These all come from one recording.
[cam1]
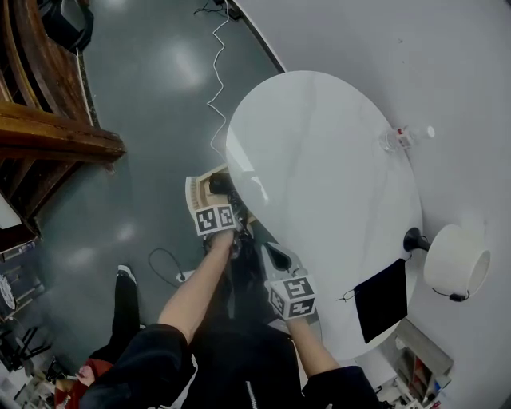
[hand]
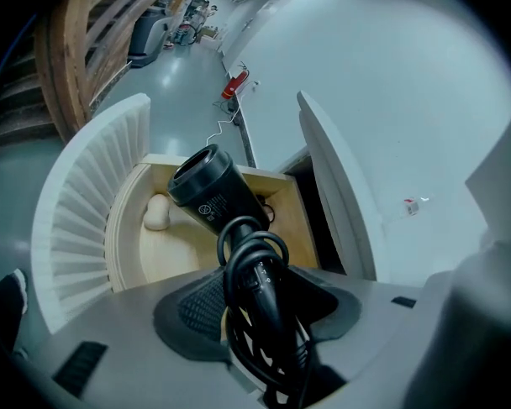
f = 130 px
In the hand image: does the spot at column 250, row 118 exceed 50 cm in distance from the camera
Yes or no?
yes

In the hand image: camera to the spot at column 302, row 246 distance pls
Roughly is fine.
26 cm

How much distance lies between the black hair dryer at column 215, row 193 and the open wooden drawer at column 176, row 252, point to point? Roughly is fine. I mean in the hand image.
16 cm

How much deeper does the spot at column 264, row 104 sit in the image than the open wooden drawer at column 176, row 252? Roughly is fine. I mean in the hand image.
76 cm

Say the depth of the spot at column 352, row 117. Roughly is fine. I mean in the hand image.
47 cm

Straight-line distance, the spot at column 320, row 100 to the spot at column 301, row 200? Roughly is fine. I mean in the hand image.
75 cm

